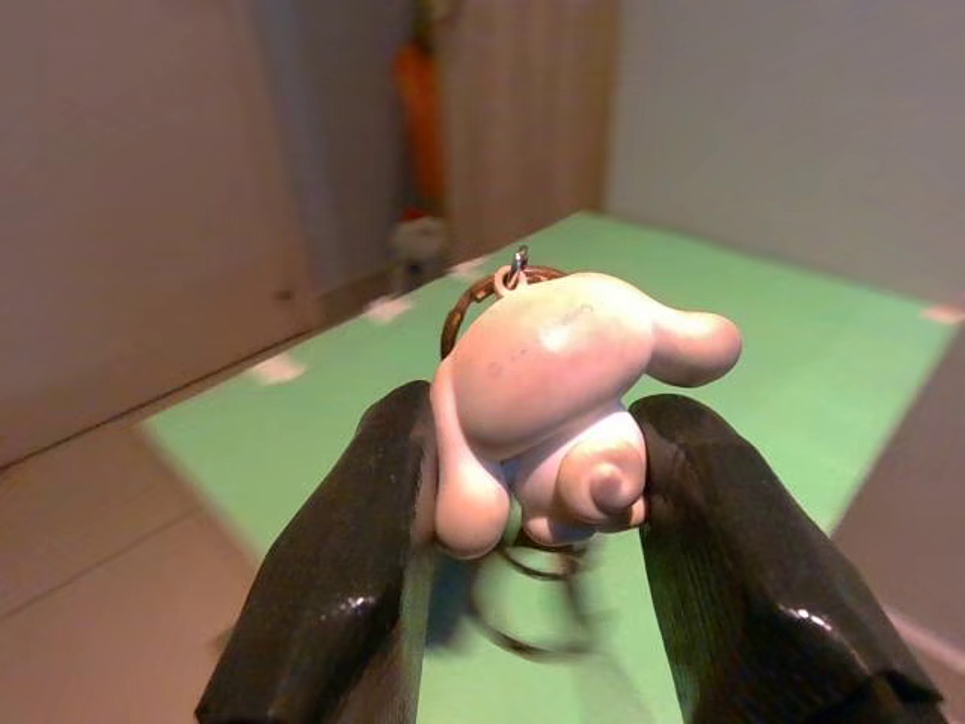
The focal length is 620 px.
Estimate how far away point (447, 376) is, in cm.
8.7
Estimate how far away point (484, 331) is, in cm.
8.6
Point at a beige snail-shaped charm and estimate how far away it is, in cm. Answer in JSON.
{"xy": [534, 426], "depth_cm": 8.3}
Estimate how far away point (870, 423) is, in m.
0.472
